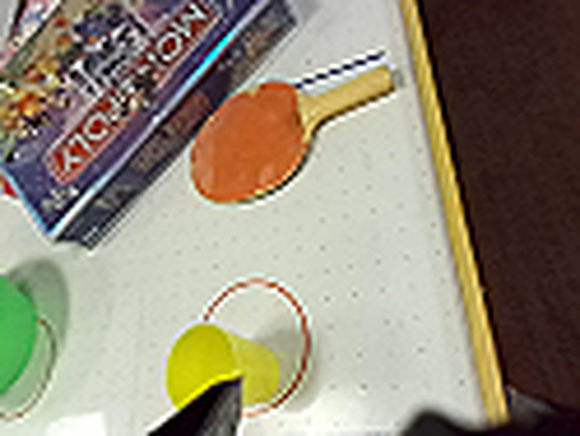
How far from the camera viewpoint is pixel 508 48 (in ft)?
3.905

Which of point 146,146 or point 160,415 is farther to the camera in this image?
point 146,146

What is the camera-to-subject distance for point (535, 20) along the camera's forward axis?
1.177m

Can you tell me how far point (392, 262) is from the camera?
0.363m

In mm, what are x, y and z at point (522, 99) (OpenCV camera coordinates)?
(635, -325, 1116)

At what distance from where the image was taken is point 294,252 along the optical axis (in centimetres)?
41.5

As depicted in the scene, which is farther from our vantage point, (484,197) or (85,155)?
(484,197)

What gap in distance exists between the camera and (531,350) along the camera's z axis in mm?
907

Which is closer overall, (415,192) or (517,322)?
(415,192)

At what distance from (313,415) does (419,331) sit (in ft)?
0.374

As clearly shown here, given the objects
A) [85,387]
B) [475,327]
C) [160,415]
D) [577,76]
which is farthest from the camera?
[577,76]

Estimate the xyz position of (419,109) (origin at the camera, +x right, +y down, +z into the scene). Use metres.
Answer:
(0.127, -0.106, 0.402)

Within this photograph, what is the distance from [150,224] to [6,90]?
289mm

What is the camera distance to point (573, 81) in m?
1.064

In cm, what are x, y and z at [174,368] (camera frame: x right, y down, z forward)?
(-9.4, 12.3, 34.6)

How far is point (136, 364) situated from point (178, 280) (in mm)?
99

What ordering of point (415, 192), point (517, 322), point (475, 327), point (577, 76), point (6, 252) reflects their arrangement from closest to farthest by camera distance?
1. point (475, 327)
2. point (415, 192)
3. point (6, 252)
4. point (517, 322)
5. point (577, 76)

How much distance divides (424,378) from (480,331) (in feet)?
0.190

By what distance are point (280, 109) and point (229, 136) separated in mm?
72

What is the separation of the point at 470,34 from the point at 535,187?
557 millimetres

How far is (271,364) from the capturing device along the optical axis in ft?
1.208

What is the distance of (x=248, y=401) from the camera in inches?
13.57

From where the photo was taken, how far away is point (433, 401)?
308mm
